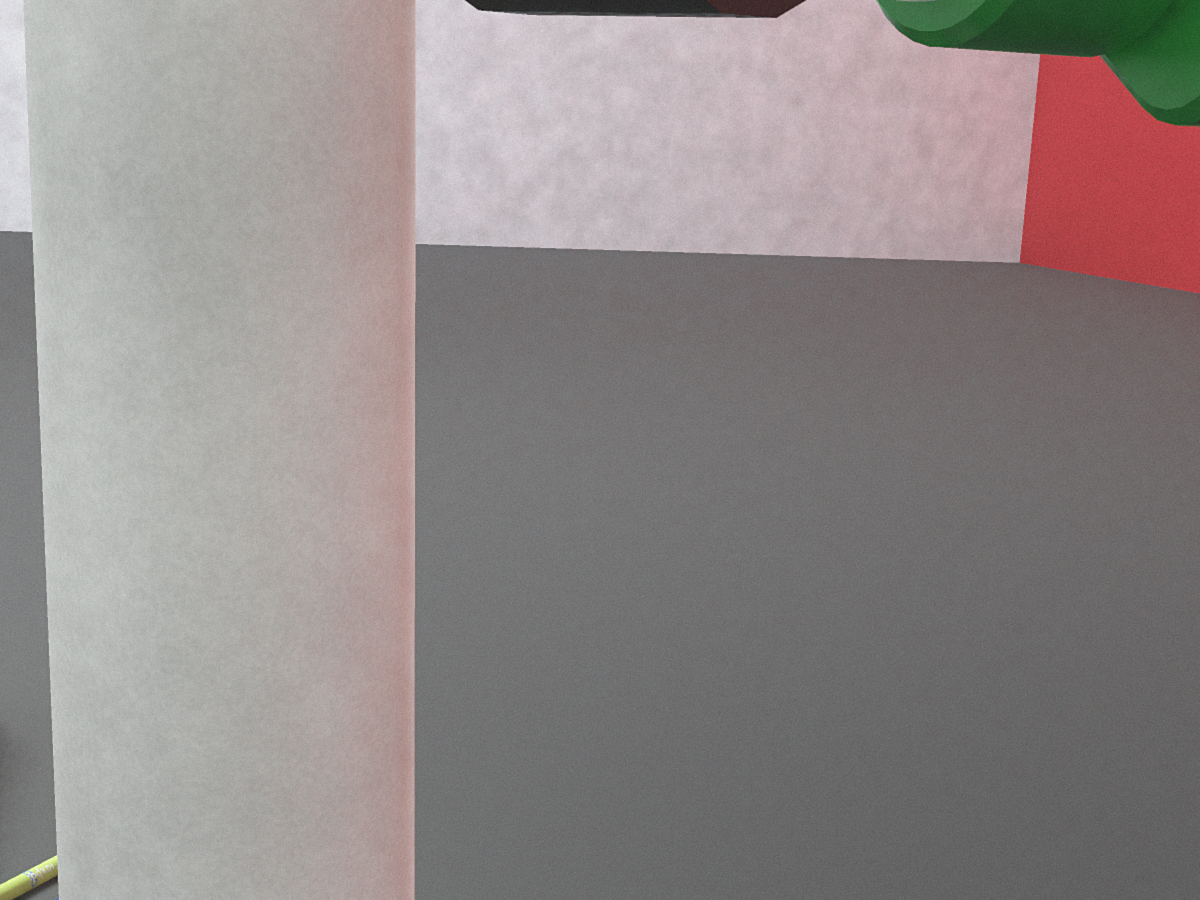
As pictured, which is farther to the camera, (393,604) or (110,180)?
(393,604)

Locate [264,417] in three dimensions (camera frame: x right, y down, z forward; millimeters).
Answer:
(-39, -4, 224)

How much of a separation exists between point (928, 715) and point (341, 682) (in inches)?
34.55

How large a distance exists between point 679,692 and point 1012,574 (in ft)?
1.414

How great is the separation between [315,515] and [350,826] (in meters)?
0.041

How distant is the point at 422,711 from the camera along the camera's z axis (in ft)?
3.383

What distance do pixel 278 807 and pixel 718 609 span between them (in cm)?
105.4

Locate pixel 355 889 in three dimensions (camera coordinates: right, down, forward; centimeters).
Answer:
(-3.1, 5.5, 24.4)

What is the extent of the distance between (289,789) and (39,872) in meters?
0.589

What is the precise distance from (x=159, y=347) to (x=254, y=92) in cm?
3.1

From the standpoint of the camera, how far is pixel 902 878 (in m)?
0.844

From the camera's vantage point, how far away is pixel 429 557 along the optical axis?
137.5 centimetres

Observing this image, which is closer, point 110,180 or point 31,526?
point 110,180

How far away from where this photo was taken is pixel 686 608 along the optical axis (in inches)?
50.31

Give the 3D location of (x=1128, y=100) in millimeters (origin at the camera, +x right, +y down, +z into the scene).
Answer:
(1202, -795, 4417)

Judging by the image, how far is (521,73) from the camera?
167.17 inches

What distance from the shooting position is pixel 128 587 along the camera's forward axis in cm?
22.8

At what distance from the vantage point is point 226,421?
8.78 inches

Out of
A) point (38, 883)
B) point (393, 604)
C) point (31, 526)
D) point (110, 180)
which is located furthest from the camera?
point (31, 526)

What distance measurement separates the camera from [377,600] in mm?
239

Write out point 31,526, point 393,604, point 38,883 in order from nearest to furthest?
point 393,604 → point 38,883 → point 31,526

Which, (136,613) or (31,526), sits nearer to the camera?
(136,613)

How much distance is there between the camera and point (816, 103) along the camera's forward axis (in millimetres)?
4528
